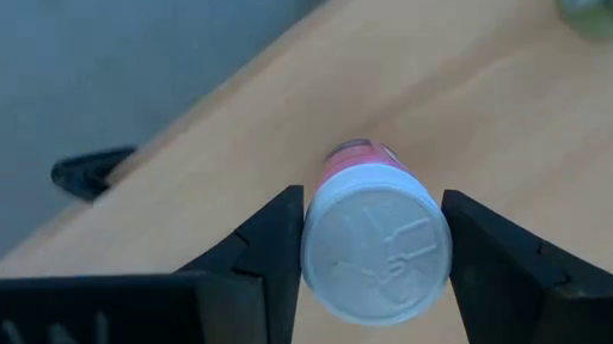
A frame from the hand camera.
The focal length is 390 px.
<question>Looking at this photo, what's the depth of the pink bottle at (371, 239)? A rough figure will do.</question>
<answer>9 cm</answer>
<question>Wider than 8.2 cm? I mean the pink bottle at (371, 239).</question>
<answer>nope</answer>
